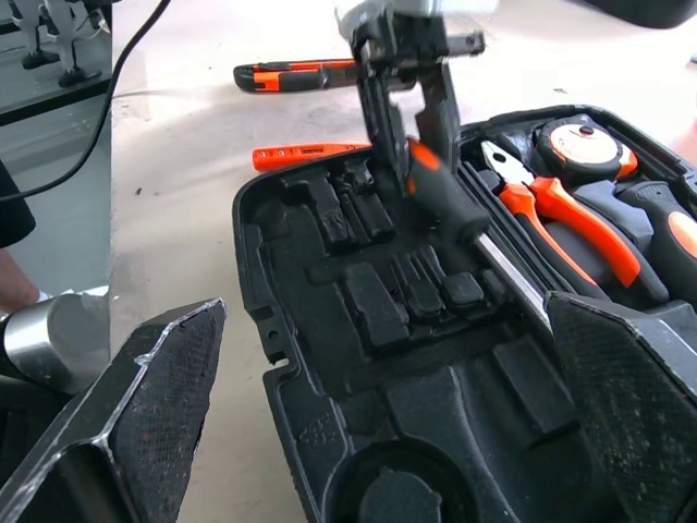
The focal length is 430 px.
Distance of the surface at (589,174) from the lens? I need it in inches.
That's 10.4 in.
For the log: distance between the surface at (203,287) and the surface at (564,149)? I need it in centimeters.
My estimate is 24.5 cm.
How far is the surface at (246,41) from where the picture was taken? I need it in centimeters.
Around 46.3 cm.
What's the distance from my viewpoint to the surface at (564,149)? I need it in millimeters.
Depth: 276 mm.
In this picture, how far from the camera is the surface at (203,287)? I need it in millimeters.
About 258 mm.
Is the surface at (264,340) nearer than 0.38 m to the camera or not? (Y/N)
Y
